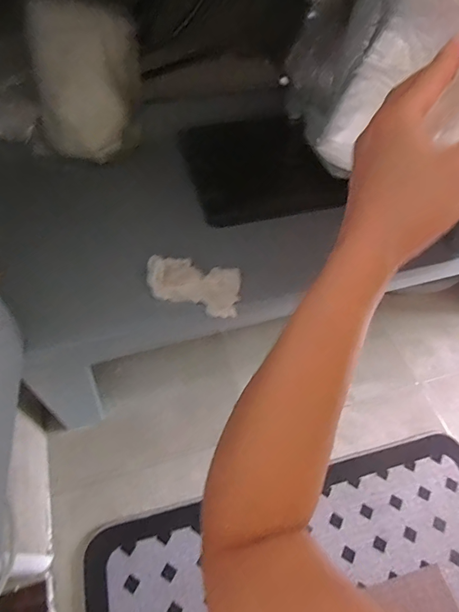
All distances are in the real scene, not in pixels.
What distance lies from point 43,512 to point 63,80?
21.93 inches

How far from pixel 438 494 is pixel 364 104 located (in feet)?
1.813

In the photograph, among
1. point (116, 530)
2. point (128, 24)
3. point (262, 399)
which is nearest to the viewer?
point (262, 399)

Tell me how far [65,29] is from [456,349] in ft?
2.561

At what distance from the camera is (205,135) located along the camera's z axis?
581mm

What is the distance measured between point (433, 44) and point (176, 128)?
0.388m

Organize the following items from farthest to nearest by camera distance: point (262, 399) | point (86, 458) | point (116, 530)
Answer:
point (86, 458), point (116, 530), point (262, 399)

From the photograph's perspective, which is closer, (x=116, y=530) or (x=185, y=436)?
(x=116, y=530)

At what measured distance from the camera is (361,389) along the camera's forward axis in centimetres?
65.8

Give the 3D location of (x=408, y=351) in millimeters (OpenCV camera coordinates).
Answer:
(328, 83, 702)

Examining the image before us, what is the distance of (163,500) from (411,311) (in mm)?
569

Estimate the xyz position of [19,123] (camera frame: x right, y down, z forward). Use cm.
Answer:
(-27.7, -24.1, 50.4)

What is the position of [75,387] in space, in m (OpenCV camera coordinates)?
(-0.233, 0.123, 0.581)

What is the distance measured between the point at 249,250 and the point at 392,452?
390 mm

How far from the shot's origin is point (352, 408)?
2.095ft

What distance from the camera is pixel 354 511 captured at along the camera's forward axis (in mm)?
544

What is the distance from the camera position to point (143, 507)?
53.9cm

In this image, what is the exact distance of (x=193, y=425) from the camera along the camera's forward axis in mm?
603

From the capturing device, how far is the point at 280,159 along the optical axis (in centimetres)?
59.7

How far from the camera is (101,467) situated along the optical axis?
0.567 m

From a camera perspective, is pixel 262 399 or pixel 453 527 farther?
pixel 453 527

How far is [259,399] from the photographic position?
0.241 m

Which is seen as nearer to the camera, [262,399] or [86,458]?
[262,399]
